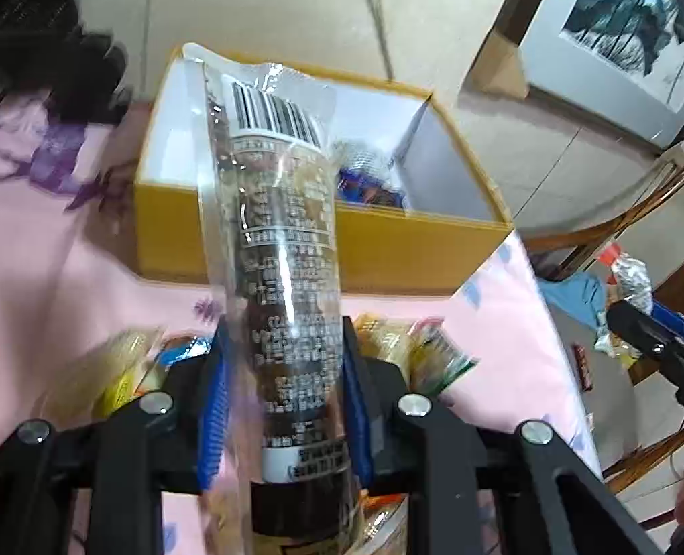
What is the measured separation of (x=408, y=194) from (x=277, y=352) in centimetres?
45.5

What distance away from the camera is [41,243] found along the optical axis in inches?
12.25

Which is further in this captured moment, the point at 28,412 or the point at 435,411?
the point at 28,412

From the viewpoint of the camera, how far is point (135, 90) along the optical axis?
0.477 m

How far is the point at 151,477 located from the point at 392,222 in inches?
10.94

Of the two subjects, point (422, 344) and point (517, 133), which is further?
point (517, 133)

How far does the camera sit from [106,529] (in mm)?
45

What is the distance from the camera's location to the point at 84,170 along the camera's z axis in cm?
37.6

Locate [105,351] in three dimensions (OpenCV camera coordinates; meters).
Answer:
(-0.158, 0.056, 0.246)

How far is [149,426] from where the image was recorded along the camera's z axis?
69 mm

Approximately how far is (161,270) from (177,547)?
0.227 metres

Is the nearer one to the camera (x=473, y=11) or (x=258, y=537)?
(x=258, y=537)

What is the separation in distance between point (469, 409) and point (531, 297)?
0.199 metres

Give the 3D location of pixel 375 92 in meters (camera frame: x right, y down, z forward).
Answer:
(0.046, -0.220, 0.461)

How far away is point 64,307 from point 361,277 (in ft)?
0.871

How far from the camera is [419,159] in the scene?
20.41 inches

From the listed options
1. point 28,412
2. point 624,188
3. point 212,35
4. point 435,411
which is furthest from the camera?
point 624,188

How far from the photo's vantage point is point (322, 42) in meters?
0.483

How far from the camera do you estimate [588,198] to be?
0.908 metres

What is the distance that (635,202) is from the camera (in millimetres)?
983

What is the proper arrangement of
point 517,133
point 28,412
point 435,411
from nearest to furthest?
1. point 435,411
2. point 28,412
3. point 517,133

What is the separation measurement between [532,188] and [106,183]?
81.6 centimetres

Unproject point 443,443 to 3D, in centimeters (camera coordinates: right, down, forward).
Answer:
(1.9, 3.1, 7.0)
